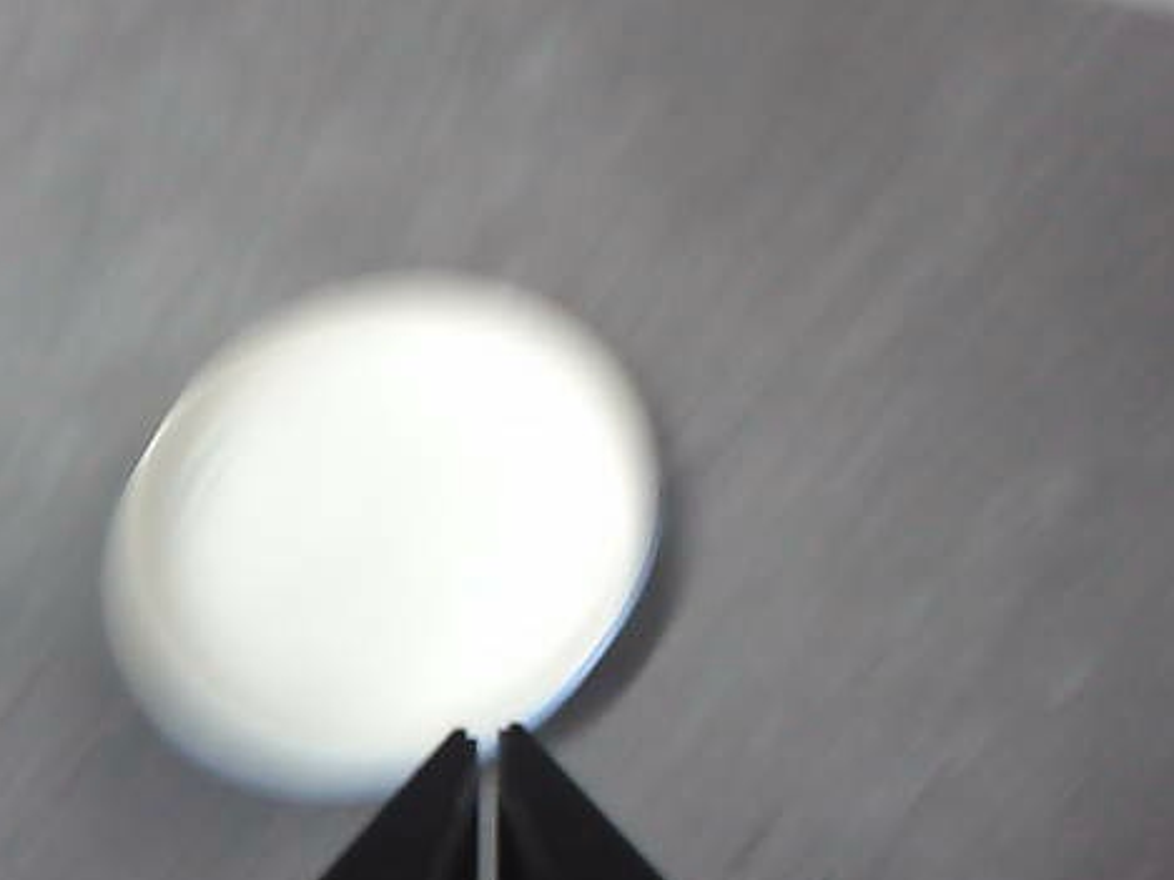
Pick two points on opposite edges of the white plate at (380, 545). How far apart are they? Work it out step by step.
Physical span: about 24.2 cm
Opposite edges: (123, 672), (634, 394)
Apparent span = sqrt((634 - 123)^2 + (672 - 394)^2) = 582 px
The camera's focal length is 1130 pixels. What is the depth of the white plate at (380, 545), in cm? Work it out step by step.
Distance from the camera = focal length * physical span / apparent span = 1130 * 24.2 / 582 = 47.0 cm
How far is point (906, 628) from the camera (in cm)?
41.3
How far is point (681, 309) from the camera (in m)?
0.526
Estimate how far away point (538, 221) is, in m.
0.572
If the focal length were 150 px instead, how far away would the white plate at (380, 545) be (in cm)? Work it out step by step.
Distance from the camera = focal length * physical span / apparent span = 150 * 24.2 / 582 = 6.2 cm
